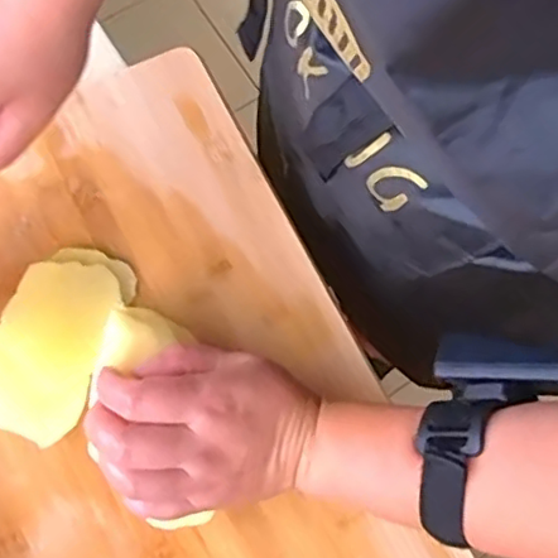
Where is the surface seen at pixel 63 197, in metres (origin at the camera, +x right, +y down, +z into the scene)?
(-0.144, -0.055, 0.489)

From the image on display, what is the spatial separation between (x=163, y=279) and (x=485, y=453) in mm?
239

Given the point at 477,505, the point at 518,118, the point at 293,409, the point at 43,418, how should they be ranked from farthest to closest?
the point at 43,418 > the point at 293,409 > the point at 477,505 > the point at 518,118

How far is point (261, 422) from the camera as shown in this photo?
373 mm

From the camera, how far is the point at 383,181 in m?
0.377

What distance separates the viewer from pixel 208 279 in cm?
48.4

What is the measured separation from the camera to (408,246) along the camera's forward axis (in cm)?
41.0

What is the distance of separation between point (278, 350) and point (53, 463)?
15.6 cm

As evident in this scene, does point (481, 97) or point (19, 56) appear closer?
point (481, 97)

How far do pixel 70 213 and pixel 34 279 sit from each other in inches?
2.28

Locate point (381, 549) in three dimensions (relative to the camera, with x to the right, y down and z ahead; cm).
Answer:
(6.3, 16.5, 44.5)

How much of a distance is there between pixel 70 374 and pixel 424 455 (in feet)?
0.717

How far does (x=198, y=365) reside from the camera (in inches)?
15.12

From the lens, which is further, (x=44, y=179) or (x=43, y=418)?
(x=44, y=179)

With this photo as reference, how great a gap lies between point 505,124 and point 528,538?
207 millimetres

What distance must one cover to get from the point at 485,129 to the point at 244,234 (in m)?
0.311

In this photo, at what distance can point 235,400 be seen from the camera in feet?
1.207

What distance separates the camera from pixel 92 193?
19.34 inches

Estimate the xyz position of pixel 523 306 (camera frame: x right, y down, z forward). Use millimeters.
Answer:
(143, 16, 425)

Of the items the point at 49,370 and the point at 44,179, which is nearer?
the point at 49,370

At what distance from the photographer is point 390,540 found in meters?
0.446

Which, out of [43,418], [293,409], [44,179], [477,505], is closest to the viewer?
[477,505]

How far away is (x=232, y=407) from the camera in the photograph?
1.203 ft
